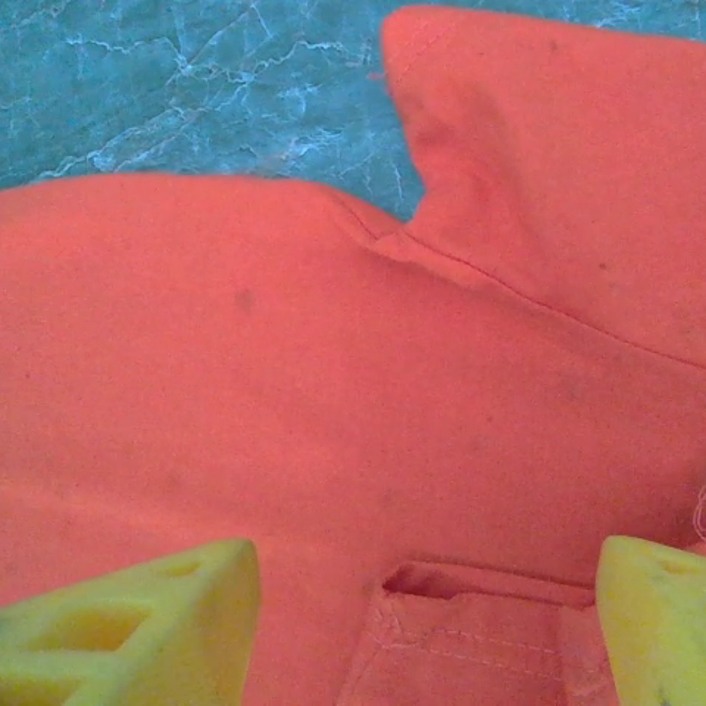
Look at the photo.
Relative to my fingertips, how far to the side is the orange cloth at column 622, row 315?
1: 5.7 cm right
2: 5.7 cm left

1

what is distance of the orange cloth at column 622, row 315 to the camera
1: 9.1 cm
2: 16.5 cm

2

